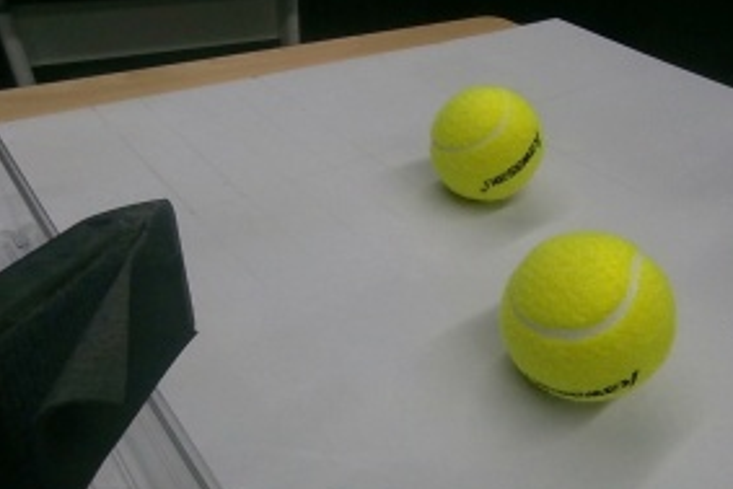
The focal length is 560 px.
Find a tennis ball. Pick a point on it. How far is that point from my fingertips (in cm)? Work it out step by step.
Where the fingertips would meet: at (465, 232), depth ~ 10.8 cm
Tennis ball: at (586, 319), depth ~ 19.6 cm
Ahead = object depth - fingertip depth = 19.6 - 10.8 = 8.8 cm
Right of the fingertips ~ 4.6 cm
Down from the fingertips ~ 2.7 cm
Distance = sqrt(ahead**2 + right**2 + down**2) = sqrt(8.8**2 + 4.6**2 + 2.7**2) = 10.3 cm
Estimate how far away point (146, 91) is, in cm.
43.4
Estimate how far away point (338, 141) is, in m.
0.384
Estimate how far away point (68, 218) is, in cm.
28.5
